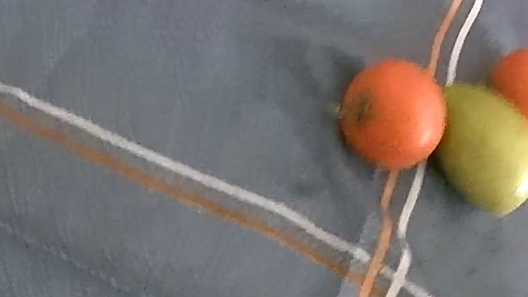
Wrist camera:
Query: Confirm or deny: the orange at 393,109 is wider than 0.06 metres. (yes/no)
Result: no
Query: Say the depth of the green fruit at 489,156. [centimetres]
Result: ~15.4 centimetres
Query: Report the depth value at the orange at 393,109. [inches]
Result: ~5.8 inches
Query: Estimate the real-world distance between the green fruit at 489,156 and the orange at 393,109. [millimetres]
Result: ~40 millimetres
